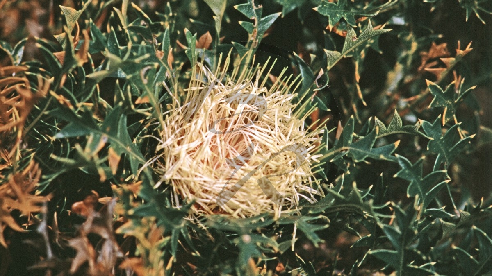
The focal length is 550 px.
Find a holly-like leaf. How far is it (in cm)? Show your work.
Pixel: (105, 130)
Edges: (53, 110), (145, 159)
Size in the image = sqrt((145 - 53)^2 + (159 - 110)^2) = 104 px
True size ≈ 2.7 cm
Depth = focal length * true size / size in the image = 550 * 2.7 / 104 = 14.3 cm
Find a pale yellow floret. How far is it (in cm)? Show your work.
Pixel: (214, 150)
Edges: (164, 121), (313, 168)
Size in the image = sqrt((313 - 164)^2 + (168 - 121)^2) = 156 px
True size ≈ 4.7 cm
Depth = focal length * true size / size in the image = 550 * 4.7 / 156 = 16.6 cm
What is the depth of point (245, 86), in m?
0.171
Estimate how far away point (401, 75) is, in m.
0.201
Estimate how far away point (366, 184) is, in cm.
18.9
